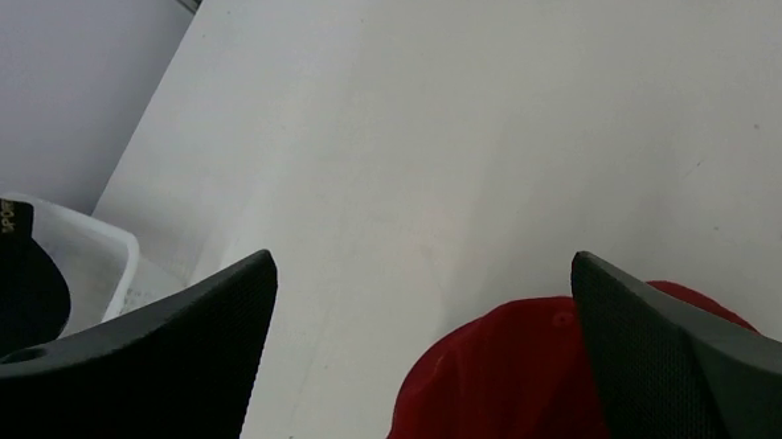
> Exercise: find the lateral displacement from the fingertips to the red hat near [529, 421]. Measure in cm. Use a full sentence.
To line the gripper up with the red hat near [529, 421], it needs to move 3.3 centimeters right.
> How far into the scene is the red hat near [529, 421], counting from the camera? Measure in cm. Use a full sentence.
The red hat near [529, 421] lies at roughly 16.5 centimeters from the camera.
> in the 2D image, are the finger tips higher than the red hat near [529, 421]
Yes.
